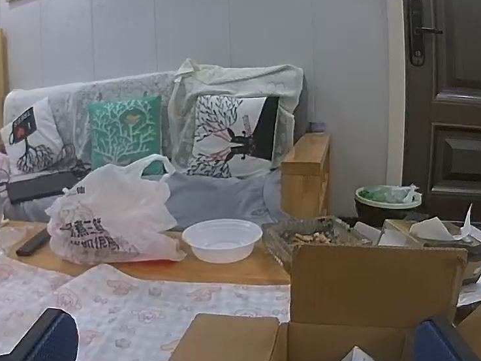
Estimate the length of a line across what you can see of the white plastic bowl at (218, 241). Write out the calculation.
True size: about 12.3 cm
Opposite edges: (185, 241), (256, 241)
Size in pixels = 256 - 185 = 71 px
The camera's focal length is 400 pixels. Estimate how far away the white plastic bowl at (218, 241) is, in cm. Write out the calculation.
Distance from the camera = focal length * true size / size in pixels = 400 * 12.3 / 71 = 69.3 cm
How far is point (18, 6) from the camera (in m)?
2.016
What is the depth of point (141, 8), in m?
1.856
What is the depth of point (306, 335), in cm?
30.0
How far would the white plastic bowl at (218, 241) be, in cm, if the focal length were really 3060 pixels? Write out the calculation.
Distance from the camera = focal length * true size / size in pixels = 3060 * 12.3 / 71 = 530.1 cm
